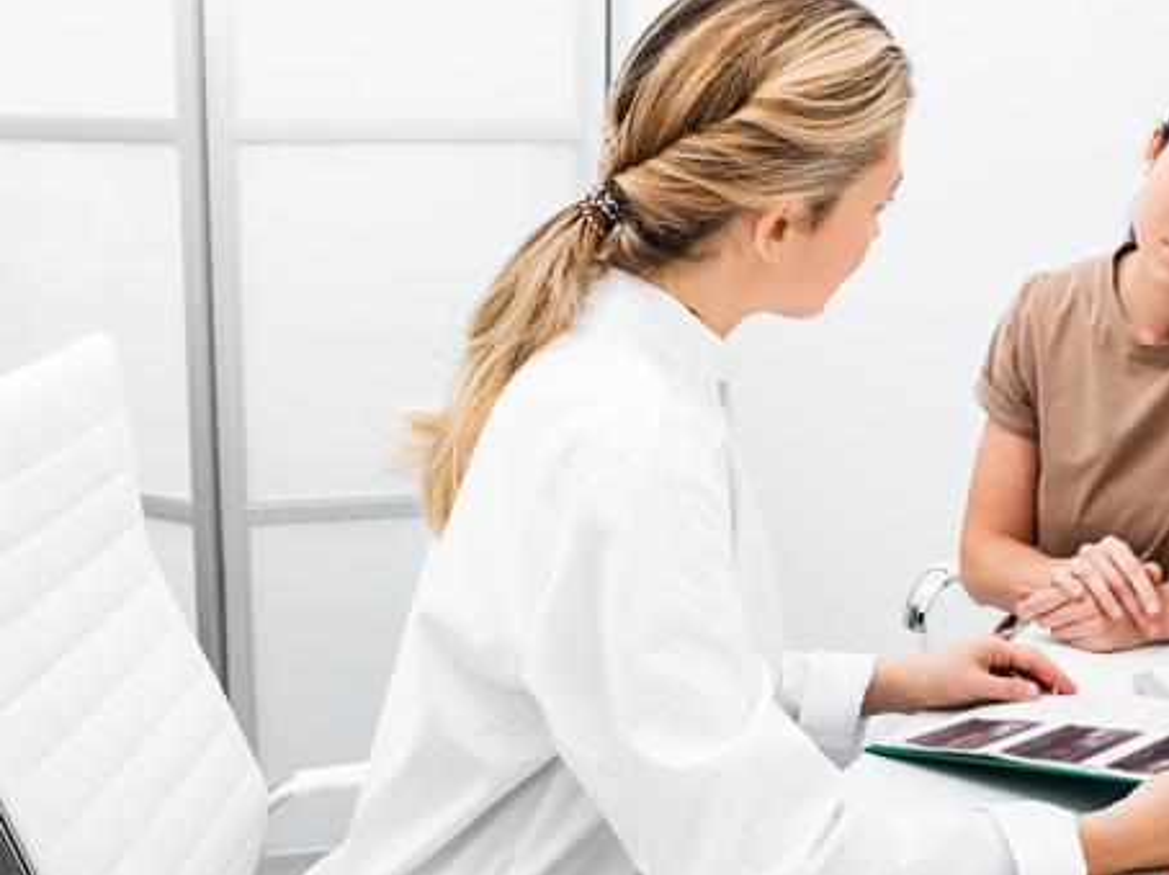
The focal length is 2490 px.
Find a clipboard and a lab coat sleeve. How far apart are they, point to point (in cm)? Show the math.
Clipboard: at (1093, 739), depth ≈ 162.9 cm
Lab coat sleeve: at (827, 698), depth ≈ 173.8 cm
Offset in the image plane ≈ 17.4 cm
Depth offset = 173.8 - 162.9 = 10.9 cm
Distance = sqrt(offset in the image plane^2 + depth offset^2) = sqrt(17.4^2 + 10.9^2) = 20.5 cm
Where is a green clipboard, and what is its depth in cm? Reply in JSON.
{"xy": [1077, 768], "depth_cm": 156.7}
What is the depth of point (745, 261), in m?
1.538
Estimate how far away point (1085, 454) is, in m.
2.074
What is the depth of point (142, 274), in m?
2.689
